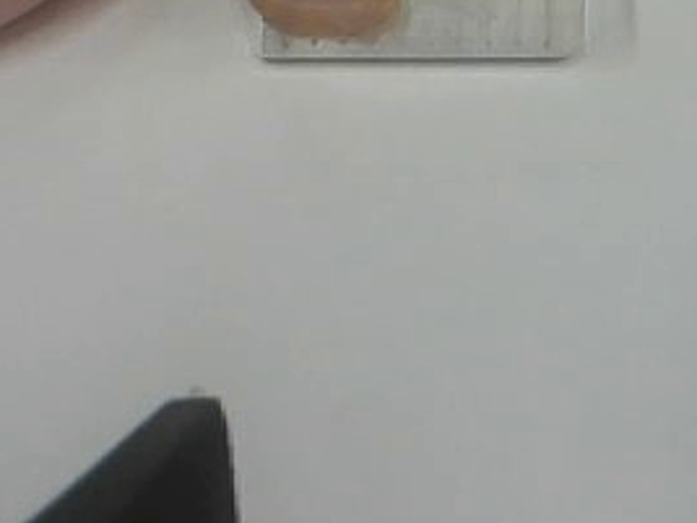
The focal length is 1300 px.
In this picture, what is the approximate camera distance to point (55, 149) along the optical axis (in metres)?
0.470

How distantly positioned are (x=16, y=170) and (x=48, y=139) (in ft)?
0.050

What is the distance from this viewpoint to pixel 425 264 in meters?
0.419

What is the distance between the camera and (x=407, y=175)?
0.441 m

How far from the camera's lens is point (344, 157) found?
0.449m

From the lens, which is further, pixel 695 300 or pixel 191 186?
pixel 191 186

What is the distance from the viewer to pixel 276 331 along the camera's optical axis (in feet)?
1.357

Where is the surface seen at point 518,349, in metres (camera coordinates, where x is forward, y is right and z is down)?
(0.396, 0.052, 0.027)

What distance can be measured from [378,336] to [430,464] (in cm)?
4.6

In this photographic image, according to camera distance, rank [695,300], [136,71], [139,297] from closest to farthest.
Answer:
[695,300] → [139,297] → [136,71]

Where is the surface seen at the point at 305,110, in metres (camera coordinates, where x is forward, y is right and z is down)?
(0.464, -0.015, -0.053)

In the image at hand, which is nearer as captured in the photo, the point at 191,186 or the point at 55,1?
the point at 191,186

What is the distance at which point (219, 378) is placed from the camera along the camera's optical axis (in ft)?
1.336

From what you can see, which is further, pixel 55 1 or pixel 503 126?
pixel 55 1

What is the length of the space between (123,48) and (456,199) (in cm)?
14.6

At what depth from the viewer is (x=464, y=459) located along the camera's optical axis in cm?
37.9

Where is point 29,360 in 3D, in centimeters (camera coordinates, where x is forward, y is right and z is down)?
(42.2, -9.5, 2.9)

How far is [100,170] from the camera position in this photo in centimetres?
46.2

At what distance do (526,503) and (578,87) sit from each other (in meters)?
0.157

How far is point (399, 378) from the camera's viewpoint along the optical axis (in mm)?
397

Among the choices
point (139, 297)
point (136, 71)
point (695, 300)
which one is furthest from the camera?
point (136, 71)

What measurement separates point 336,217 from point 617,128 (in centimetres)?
10.1

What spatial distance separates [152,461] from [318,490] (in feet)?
0.917
